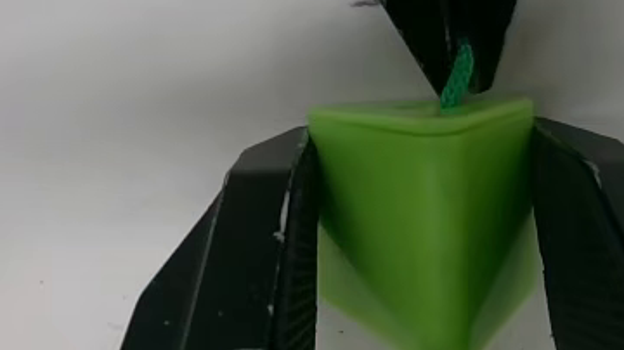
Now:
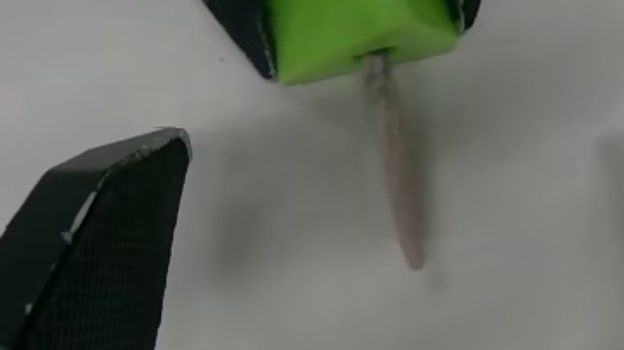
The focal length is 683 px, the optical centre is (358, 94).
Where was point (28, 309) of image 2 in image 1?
on the gripper
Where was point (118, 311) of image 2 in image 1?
on the gripper
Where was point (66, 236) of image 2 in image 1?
on the gripper
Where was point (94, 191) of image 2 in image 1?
on the gripper
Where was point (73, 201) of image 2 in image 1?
on the gripper
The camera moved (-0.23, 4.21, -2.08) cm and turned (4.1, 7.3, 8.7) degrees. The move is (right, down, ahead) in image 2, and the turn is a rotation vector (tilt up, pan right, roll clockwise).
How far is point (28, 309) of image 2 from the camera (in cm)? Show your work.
Match in image 1: it moves with the camera, so can't triangulate
Estimated depth ≈ 5.7 cm
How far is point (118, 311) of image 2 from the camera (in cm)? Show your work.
Match in image 1: it moves with the camera, so can't triangulate
Estimated depth ≈ 7.4 cm
